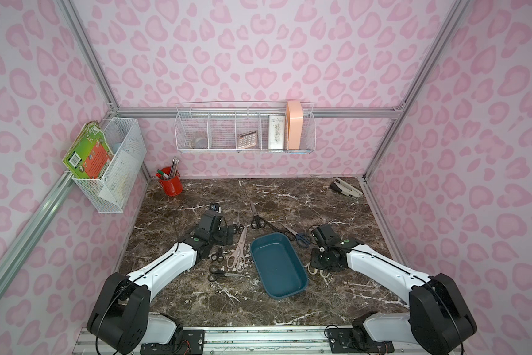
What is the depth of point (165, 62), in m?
0.847
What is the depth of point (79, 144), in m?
0.683
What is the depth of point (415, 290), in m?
0.442
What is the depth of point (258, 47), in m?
0.816
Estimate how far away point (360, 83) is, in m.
0.905
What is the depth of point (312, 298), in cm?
84.1
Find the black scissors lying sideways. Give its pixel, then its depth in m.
(212, 276), 0.891 m
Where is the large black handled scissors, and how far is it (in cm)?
(257, 222), 104.7 cm
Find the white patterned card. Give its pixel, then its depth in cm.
(276, 124), 93.5 cm
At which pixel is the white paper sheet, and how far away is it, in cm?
(125, 169), 88.7 cm
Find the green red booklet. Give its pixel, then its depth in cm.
(89, 156), 73.5 cm
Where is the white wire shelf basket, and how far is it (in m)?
(261, 127), 0.904 m
